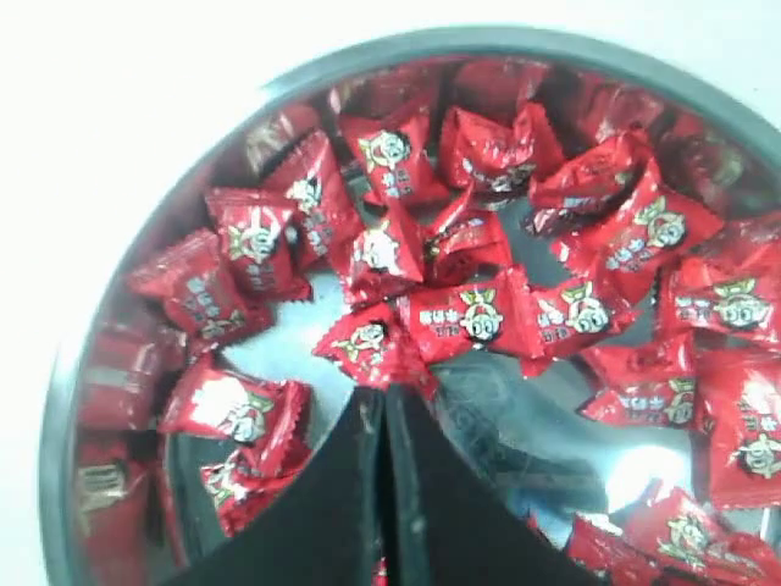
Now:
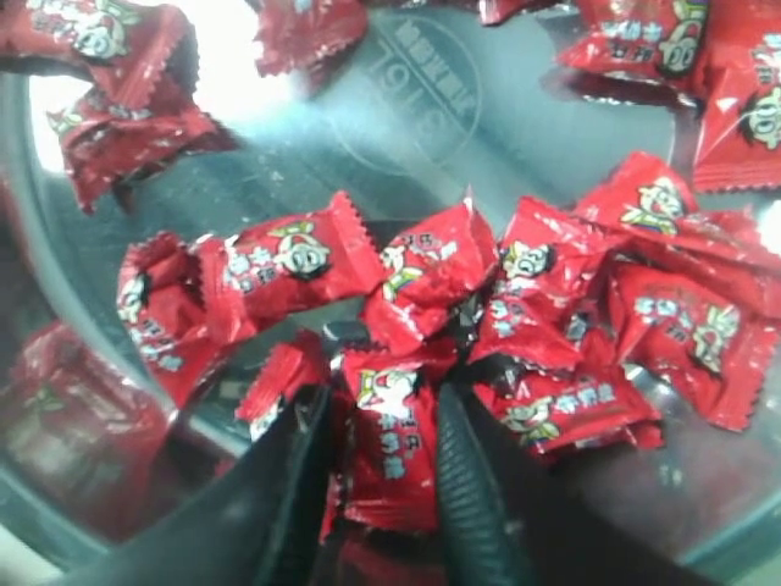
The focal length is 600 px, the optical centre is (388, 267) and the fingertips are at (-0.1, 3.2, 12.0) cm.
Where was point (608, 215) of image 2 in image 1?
[647, 545]
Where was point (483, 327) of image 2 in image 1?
out of view
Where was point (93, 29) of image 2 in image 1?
[241, 419]
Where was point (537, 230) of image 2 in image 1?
[593, 549]
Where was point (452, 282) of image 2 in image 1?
out of view
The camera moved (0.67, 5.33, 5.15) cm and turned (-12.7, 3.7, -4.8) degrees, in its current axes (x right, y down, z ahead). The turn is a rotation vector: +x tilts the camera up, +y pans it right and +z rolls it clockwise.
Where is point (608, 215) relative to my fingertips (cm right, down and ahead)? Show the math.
Same point in image 1: (647, 545)
Lens distortion: small
Corrected for the turn = (647, 545) rotated by (12.7, -3.7, 4.8) degrees = (569, 409)
Shift in y = 409 - 215 = 194 px
Pixels from centre = 409 - 267 = 142 px
Depth = (focal length · move down - pixels from centre · move ahead) / shift = (600 · 5.33 - 142 · 5.15) / 194 = (3198 - 731.3) / 194 = 2466.7 / 194 = 12.7 cm
Right of the camera = (x - centre x) · depth / focal length = (608 - 388) · 12.7 / 600 = 4.7 cm
Down from the camera = (y - centre y) · depth / focal length = (215 - 267) · 12.7 / 600 = -1.1 cm
Offset = (right, down, depth) - fingertips = (4.7, -1.1, 12.7) - (-0.1, 3.2, 12.0) = (4.8, -4.3, 0.7) cm
Would the fingertips close on that exact spot? no
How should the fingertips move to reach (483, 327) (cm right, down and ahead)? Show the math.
Same point in image 1: out of view, so can't triangulate
Depth by eye ≈ 13.8 cm
Right of the camera = (x - centre x) · depth / focal length = (483 - 388) · 13.8 / 600 = 2.2 cm
Down from the camera = (y - centre y) · depth / focal length = (327 - 267) · 13.8 / 600 = 1.4 cm
Offset = (right, down, depth) - fingertips = (2.2, 1.4, 13.8) - (-0.1, 3.2, 12.0) = (2.3, -1.8, 1.8) cm
Would the fingertips close on that exact spot? no
